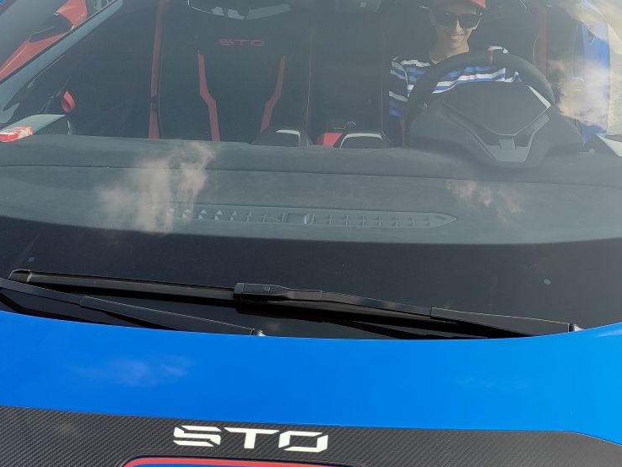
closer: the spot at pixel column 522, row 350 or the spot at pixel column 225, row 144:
the spot at pixel column 522, row 350
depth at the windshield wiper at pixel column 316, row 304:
5.6 feet
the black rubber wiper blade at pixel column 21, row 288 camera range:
5.7 feet
